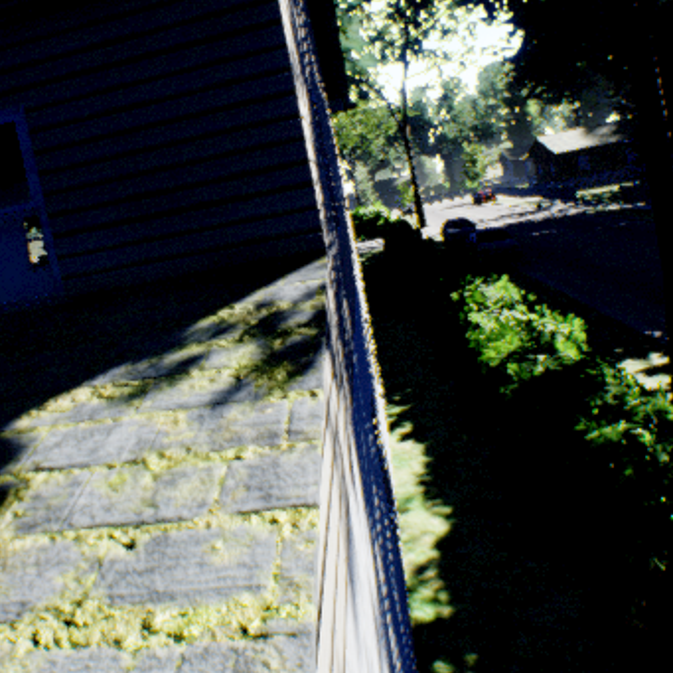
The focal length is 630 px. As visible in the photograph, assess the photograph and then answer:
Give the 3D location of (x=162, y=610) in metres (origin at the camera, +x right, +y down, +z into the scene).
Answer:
(-0.49, 0.75, 1.80)

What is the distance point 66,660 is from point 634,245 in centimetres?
3220

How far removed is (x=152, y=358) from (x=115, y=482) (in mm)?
1130

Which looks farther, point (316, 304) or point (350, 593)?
point (316, 304)

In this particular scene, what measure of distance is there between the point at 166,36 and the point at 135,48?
0.84 feet

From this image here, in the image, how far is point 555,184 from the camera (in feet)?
235

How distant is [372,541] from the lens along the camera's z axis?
4067 mm

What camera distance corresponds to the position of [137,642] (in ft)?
5.63

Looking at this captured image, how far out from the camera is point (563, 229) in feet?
134

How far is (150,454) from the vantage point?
2529 millimetres

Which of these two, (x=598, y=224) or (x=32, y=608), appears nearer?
(x=32, y=608)

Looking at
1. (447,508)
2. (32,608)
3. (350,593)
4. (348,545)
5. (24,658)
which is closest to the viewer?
(24,658)

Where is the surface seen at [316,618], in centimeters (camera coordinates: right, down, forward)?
(-7, 71, 174)

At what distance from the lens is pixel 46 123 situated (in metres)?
4.41

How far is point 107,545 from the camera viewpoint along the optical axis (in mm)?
2073

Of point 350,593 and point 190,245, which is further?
point 190,245

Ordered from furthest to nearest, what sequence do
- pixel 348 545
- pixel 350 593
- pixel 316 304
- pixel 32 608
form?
pixel 316 304 → pixel 348 545 → pixel 350 593 → pixel 32 608

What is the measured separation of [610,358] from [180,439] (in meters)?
14.5

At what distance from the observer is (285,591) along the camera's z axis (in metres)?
1.81

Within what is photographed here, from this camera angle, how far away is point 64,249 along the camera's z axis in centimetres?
464

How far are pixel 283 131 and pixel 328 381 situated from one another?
2160mm

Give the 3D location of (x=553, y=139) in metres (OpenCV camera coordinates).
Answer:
(25.23, -23.89, 77.83)

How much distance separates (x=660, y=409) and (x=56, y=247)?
6.65 m
